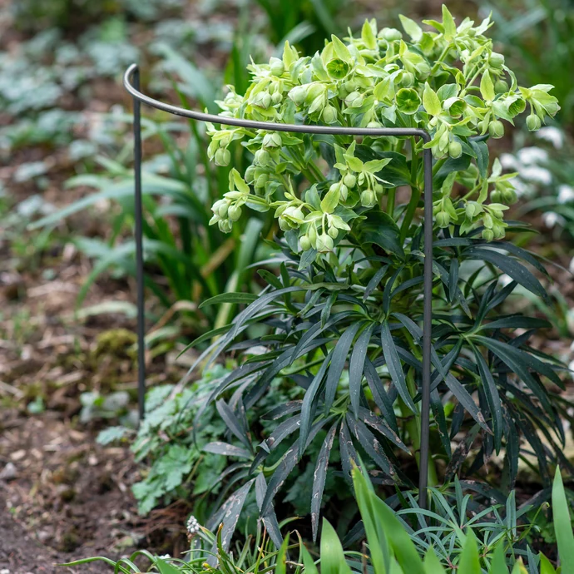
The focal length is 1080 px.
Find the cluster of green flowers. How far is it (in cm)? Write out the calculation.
Position in the image: (375, 96)
Opposite edges: (218, 164), (550, 86)
Size in pixels = √((550 − 218)² + (164 − 86)²) = 341 px
Physical size ≈ 40.5 cm
Distance = focal length × physical size ÷ size in pixels = 1080 × 40.5 ÷ 341 = 128.3 cm
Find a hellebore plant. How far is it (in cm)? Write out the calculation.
Position in the image: (382, 269)
Opposite edges: (378, 481), (403, 19)
Size in pixels = √((403 − 378)² + (481 − 19)²) = 463 px
Physical size ≈ 57.1 cm
Distance = focal length × physical size ÷ size in pixels = 1080 × 57.1 ÷ 463 = 133.2 cm
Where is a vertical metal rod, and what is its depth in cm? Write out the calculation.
Position in the image: (426, 334)
Opposite edges: (423, 506), (428, 149)
Size in pixels = √((428 − 423)² + (506 − 149)²) = 357 px
Physical size ≈ 41.9 cm
Distance = focal length × physical size ÷ size in pixels = 1080 × 41.9 ÷ 357 = 126.8 cm
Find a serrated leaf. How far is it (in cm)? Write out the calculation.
Position in the image: (321, 477)
Opposite edges: (313, 541), (335, 423)
Size in pixels = √((335 − 313)² + (541 − 423)²) = 120 px
Physical size ≈ 14.4 cm
Distance = focal length × physical size ÷ size in pixels = 1080 × 14.4 ÷ 120 = 129.6 cm
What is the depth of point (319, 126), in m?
1.267
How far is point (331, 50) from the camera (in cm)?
125.9
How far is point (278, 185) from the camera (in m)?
1.319
